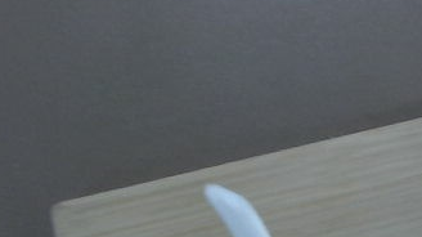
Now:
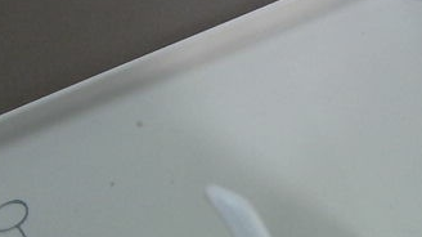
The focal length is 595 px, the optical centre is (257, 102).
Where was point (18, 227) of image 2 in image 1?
out of view
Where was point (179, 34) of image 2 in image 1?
out of view
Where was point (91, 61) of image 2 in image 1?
out of view
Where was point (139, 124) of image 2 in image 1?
out of view
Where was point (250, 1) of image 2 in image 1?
out of view
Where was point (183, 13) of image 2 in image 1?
out of view
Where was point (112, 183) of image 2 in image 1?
out of view
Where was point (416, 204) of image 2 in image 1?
out of view
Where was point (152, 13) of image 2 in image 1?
out of view
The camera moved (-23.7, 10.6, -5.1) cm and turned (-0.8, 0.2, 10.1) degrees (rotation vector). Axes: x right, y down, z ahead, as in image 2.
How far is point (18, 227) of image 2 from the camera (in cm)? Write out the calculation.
In image 1: out of view, so can't triangulate
Depth ≈ 27.0 cm
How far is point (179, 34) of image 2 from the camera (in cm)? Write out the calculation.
In image 1: out of view, so can't triangulate
Depth ≈ 28.1 cm
